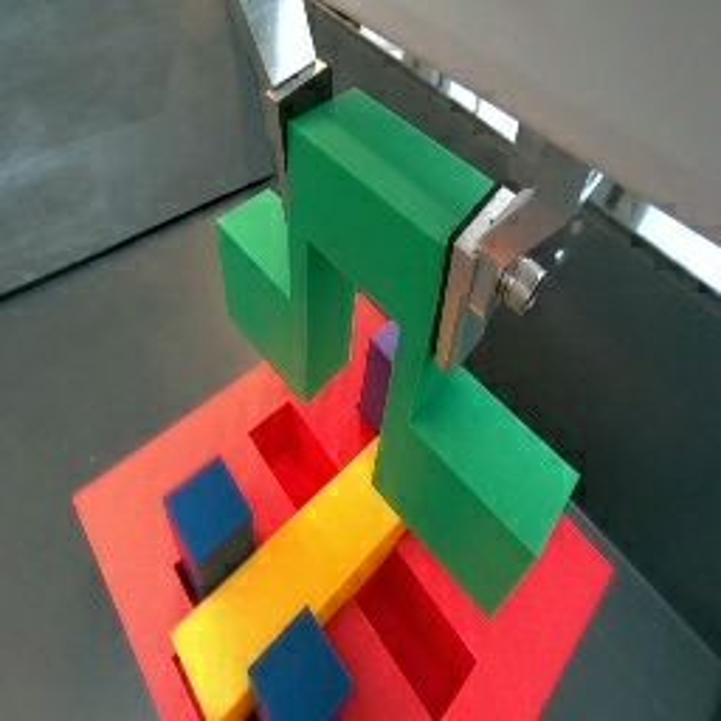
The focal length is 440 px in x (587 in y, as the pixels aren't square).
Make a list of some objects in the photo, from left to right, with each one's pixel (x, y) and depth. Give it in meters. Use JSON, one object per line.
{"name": "blue block", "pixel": [209, 516], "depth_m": 0.196}
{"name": "red board", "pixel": [277, 449], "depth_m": 0.320}
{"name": "blue block", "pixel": [299, 677], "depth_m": 0.168}
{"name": "yellow block", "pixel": [330, 547], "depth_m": 0.224}
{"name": "purple block", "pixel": [381, 347], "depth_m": 0.262}

